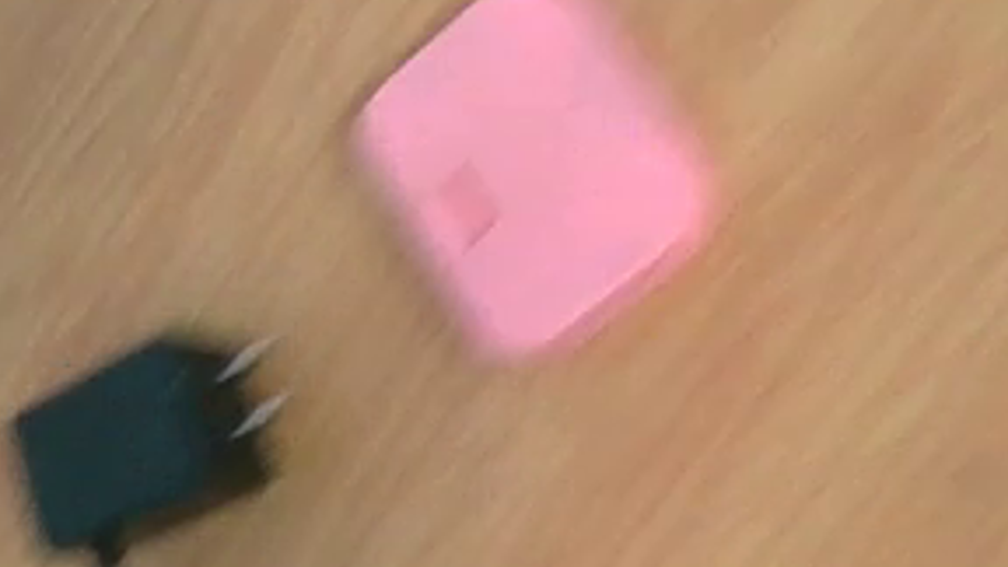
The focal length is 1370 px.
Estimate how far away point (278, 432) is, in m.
0.303
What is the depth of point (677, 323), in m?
0.268
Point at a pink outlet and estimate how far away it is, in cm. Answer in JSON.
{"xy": [540, 169], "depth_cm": 26.2}
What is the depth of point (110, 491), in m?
0.287
